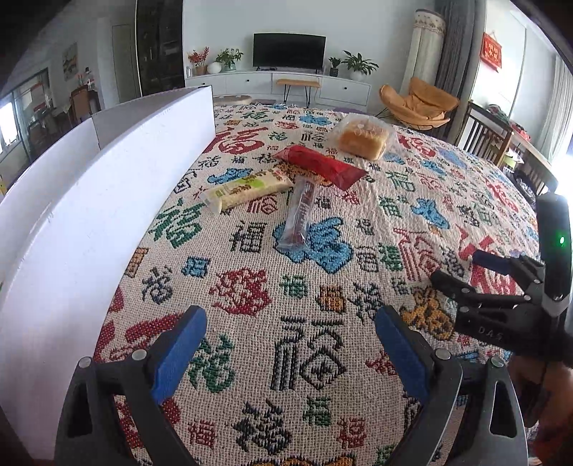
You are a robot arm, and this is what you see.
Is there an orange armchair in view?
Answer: Yes
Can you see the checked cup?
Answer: No
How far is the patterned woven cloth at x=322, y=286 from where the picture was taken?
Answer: 17.2 centimeters
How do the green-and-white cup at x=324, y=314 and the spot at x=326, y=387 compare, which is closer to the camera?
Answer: Not visible
